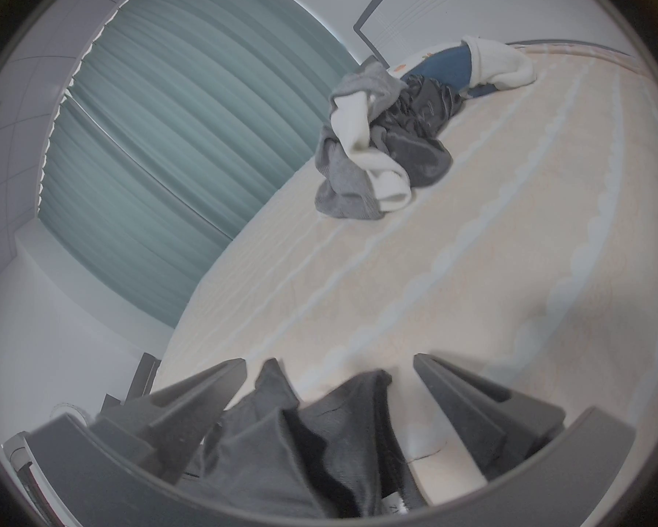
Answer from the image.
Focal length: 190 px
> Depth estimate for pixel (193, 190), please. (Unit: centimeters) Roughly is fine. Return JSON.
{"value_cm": 130}
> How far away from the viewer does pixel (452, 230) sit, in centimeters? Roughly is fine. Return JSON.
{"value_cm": 14}
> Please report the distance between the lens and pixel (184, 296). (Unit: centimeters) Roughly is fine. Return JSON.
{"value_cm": 179}
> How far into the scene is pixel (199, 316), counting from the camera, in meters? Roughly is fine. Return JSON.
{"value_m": 0.65}
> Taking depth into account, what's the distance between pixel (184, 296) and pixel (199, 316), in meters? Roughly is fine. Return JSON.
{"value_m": 1.60}
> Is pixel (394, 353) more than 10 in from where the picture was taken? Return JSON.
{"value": false}
